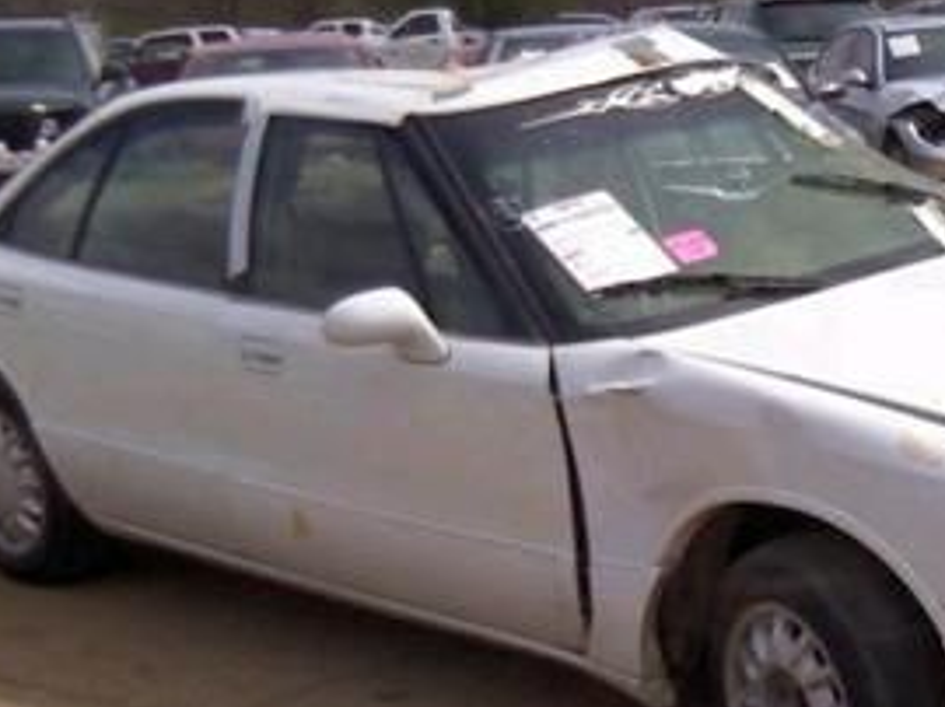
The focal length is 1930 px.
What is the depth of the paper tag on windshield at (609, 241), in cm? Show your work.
Edges: (521, 215), (679, 270)
True span: about 36.8 cm
Span in the image = sqrt((679 - 521)^2 + (270 - 215)^2) = 167 px
Depth = focal length * true span / span in the image = 1930 * 36.8 / 167 = 425.3 cm
